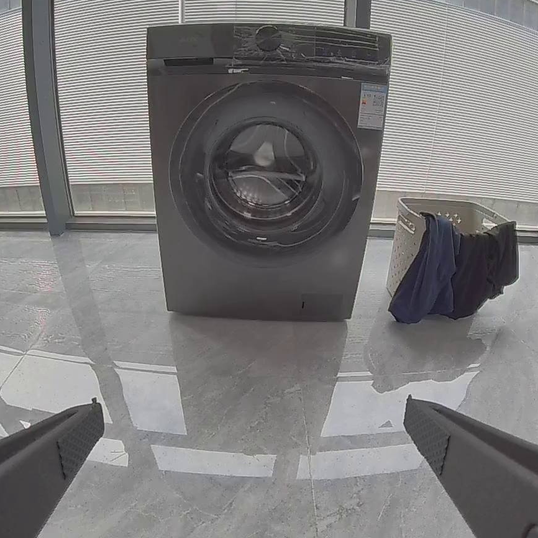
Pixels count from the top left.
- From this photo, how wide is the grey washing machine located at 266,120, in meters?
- 0.579 m
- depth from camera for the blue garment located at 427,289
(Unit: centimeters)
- 86.6 cm
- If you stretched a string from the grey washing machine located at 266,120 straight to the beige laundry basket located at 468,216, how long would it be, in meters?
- 0.907 m
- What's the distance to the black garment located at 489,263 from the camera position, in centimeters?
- 87.8 cm
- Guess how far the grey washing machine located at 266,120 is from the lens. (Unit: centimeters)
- 75.1 cm
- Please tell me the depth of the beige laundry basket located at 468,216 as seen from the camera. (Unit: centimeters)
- 110.1 cm
